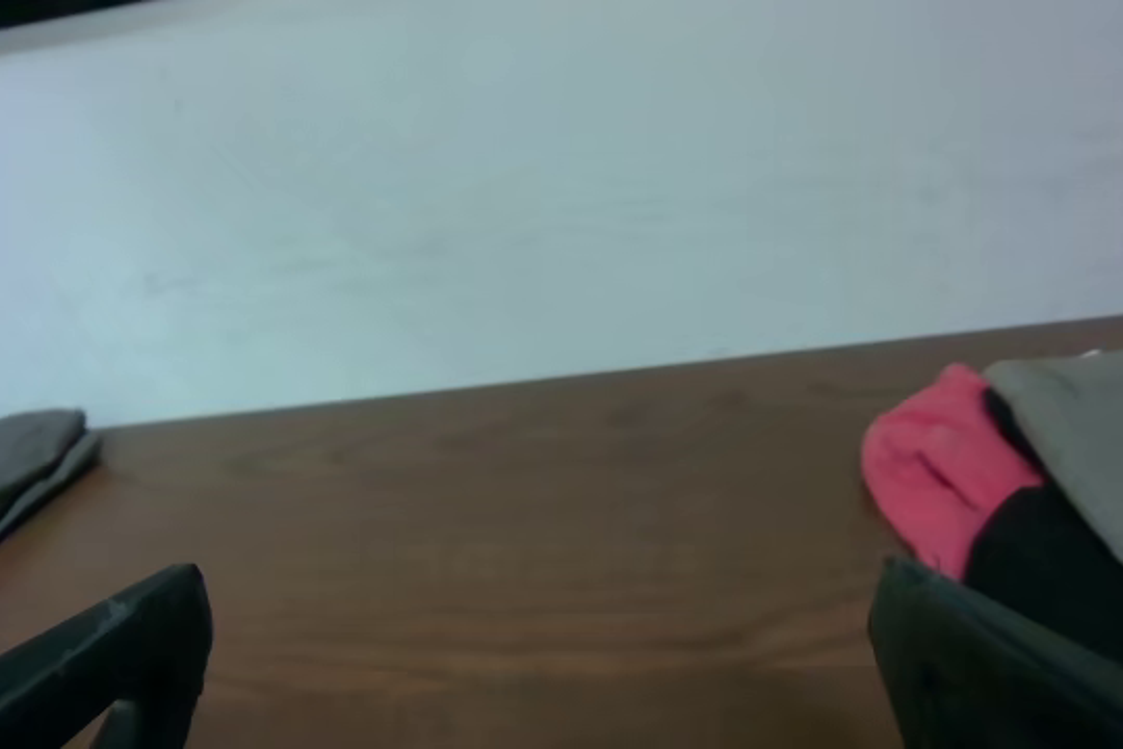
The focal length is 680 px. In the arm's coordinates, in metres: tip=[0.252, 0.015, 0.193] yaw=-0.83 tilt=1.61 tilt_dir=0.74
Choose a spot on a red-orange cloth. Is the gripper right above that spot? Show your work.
Red-orange cloth: at (945, 469)
Spot straight below the gripper: below the image
Gap right in the image: about 0.220 m
Gap up in the image: about 0.288 m
Image right, in the arm's axes = (cos(yaw), sin(yaw)) = (cos(-0.83), sin(-0.83)) = (0.675, -0.738)
Image up, in the arm's axes = (-sin(yaw), cos(yaw)) = (0.738, 0.675)
Move = gap right * image right + gap up * image up = 0.220 * (0.675, -0.738) + 0.288 * (0.738, 0.675) = (0.361, 0.032) m
New position = tip + move = (0.252, 0.015) + (0.361, 0.032) = (0.613, 0.047) m
Distance to move = sqrt(0.361^2 + 0.032^2) = 0.362 m
Lined up (within 0.02 m)? 0.362 >= 0.02, so no
